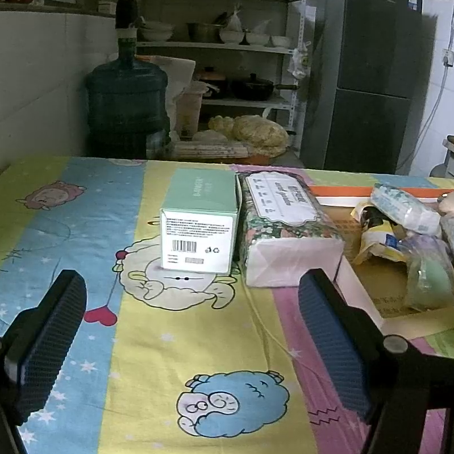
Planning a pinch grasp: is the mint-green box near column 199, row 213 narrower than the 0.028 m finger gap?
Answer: No
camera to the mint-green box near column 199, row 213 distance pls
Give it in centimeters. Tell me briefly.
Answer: The mint-green box near column 199, row 213 is at a depth of 28.8 cm.
